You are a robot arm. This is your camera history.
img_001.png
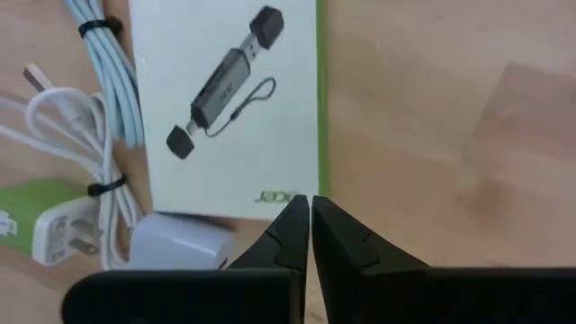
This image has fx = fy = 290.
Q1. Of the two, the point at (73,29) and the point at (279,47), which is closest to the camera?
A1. the point at (279,47)

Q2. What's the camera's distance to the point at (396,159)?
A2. approximately 12.4 cm

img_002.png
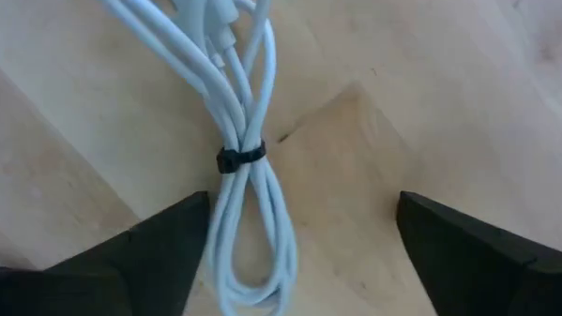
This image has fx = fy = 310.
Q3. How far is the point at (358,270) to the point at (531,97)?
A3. approximately 7.9 cm

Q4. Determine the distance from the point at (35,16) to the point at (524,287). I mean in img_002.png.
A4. approximately 14.6 cm

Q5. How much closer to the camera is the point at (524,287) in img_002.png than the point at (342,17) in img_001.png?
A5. 5.8 cm

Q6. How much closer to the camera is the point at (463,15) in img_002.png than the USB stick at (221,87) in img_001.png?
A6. 2.7 cm

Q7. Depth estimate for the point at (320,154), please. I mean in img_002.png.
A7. approximately 9.9 cm

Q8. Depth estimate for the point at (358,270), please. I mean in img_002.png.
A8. approximately 10.5 cm

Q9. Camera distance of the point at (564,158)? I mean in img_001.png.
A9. approximately 10.8 cm

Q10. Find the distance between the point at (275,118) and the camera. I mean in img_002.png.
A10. approximately 9.8 cm

